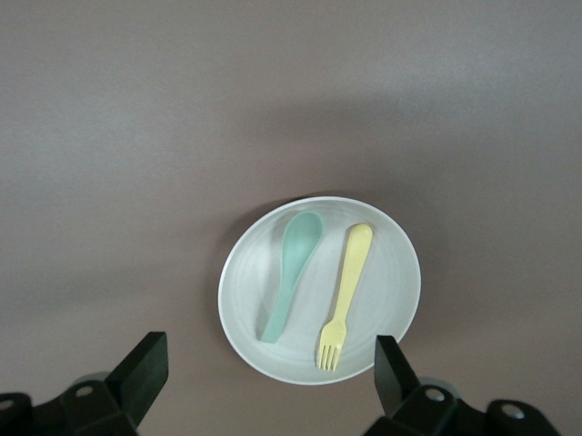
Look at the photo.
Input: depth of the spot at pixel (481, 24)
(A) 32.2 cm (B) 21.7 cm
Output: (A) 32.2 cm
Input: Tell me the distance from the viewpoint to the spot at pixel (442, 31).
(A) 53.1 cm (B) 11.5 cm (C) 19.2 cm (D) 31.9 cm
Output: (D) 31.9 cm
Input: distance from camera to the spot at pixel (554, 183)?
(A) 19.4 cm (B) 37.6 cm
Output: (B) 37.6 cm
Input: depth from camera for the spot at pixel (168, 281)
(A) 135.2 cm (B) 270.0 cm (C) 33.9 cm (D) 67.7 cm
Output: (C) 33.9 cm
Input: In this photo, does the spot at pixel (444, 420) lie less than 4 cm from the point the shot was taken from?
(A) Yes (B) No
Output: (B) No
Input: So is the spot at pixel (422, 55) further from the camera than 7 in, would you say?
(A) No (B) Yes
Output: (B) Yes
